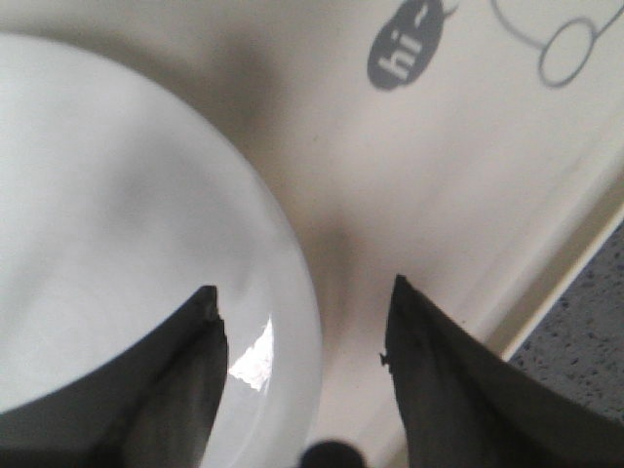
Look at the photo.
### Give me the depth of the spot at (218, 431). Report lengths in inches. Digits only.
6.6

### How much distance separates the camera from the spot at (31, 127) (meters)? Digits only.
0.149

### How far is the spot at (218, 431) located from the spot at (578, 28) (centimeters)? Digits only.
18.0

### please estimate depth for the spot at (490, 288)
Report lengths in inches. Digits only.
6.5

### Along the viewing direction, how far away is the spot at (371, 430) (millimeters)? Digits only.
171

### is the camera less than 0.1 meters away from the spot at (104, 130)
no

